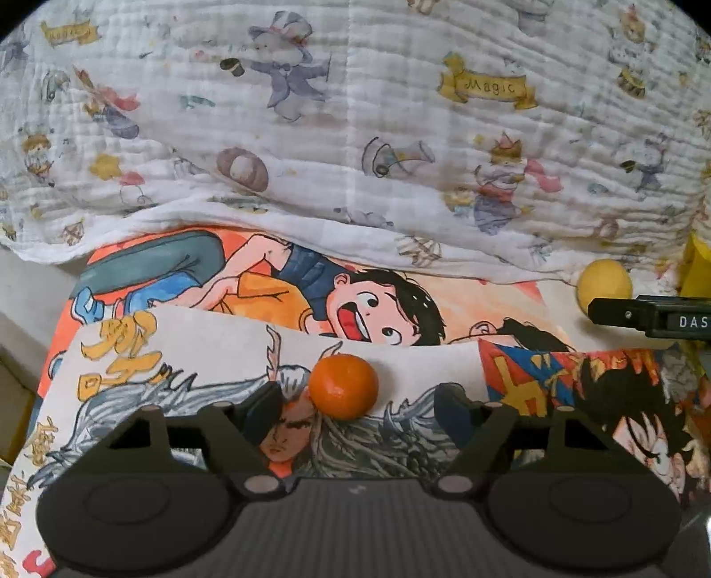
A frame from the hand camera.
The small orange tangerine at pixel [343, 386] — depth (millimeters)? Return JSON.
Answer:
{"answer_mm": 150}
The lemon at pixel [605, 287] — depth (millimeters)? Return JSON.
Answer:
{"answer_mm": 226}
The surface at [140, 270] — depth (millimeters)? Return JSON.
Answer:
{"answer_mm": 190}
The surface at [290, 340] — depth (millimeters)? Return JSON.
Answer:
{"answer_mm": 187}
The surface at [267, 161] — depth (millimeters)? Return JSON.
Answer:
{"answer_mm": 198}
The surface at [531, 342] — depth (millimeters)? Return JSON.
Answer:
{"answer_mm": 218}
